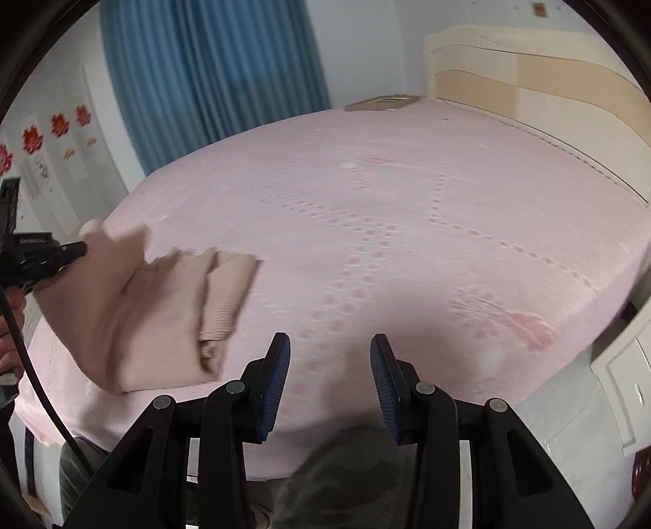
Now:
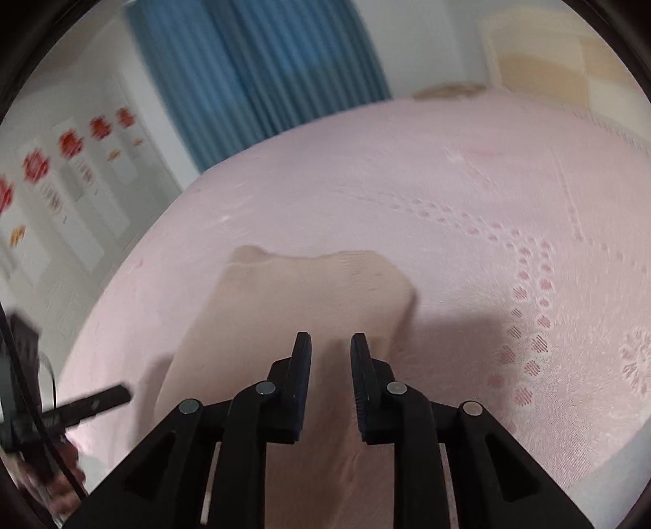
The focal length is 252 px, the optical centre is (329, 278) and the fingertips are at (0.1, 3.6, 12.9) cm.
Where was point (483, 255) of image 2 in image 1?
[332, 237]
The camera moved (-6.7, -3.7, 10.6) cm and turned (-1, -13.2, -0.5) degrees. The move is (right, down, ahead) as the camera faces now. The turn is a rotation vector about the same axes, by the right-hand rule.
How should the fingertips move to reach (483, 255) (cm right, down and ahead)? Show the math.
Match in image 1: (332, 237)
Lens distortion: too large to triangulate
Depth ≈ 20.7 cm
Right of the camera ≈ 14.6 cm
Down from the camera ≈ -2.2 cm
From the fingertips = (right, down, depth) - fingertips = (14.6, -2.2, 20.7) - (0.1, 3.6, 12.9) = (14.5, -5.8, 7.8) cm
Between the fingers? no
